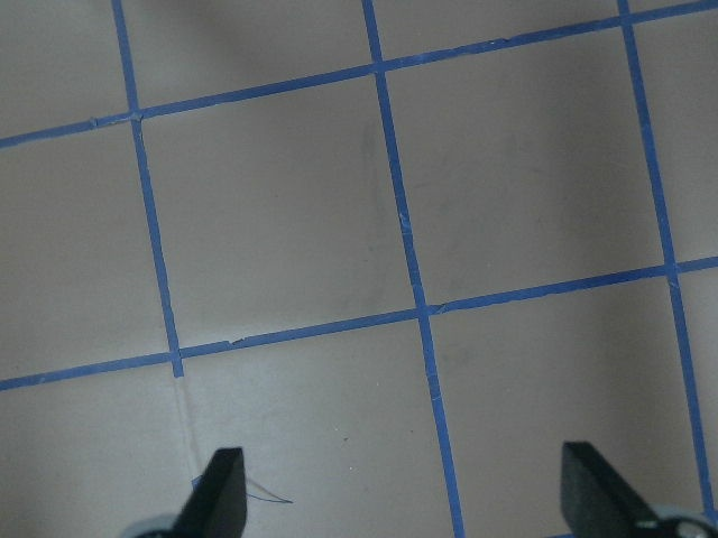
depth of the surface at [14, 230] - 20 inches
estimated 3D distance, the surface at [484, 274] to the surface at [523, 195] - 3 inches
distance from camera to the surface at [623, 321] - 19 inches
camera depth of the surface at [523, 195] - 20 inches
